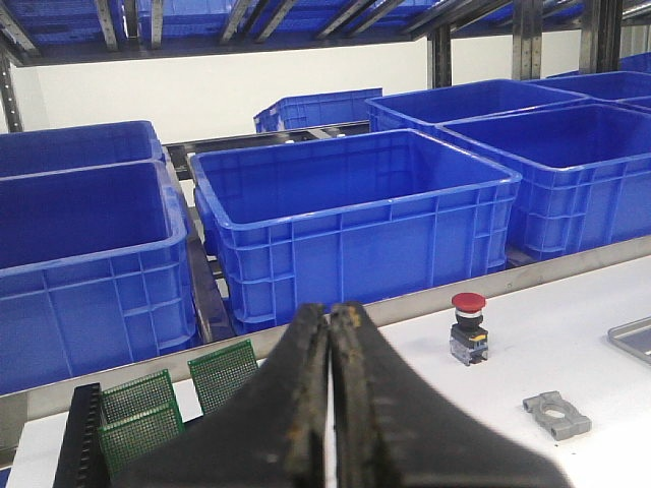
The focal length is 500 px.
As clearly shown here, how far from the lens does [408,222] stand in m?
0.657

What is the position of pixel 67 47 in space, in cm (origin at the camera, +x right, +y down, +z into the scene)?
(-108.6, -73.2, 211.2)

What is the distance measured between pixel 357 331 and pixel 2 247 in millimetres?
852

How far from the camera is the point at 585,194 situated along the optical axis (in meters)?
0.755

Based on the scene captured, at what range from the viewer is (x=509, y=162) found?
2.587 ft

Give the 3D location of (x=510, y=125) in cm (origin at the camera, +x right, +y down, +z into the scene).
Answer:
(38.0, -19.8, 103.6)

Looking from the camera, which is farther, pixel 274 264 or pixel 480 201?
pixel 480 201

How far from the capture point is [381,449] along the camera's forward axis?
0.062 meters

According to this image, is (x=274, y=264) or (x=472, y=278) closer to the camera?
(x=274, y=264)

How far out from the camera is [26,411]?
1.812ft

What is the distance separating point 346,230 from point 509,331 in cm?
25.0

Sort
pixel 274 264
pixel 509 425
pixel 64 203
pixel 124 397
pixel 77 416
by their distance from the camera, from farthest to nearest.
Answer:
pixel 64 203 → pixel 274 264 → pixel 509 425 → pixel 124 397 → pixel 77 416

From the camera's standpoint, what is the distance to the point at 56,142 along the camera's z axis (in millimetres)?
1049

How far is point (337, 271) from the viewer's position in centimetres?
64.7

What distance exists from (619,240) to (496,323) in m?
0.321

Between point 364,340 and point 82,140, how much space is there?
3.662ft

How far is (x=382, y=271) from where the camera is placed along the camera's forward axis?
0.675 m

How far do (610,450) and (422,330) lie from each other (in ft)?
0.854

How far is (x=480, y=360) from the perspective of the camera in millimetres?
589

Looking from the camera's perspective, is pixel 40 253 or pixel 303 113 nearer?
pixel 40 253

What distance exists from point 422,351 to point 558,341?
16.8 centimetres

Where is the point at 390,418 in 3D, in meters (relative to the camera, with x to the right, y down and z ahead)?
(0.009, 0.026, 0.067)

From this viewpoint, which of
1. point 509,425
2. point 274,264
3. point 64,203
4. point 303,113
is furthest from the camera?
point 303,113
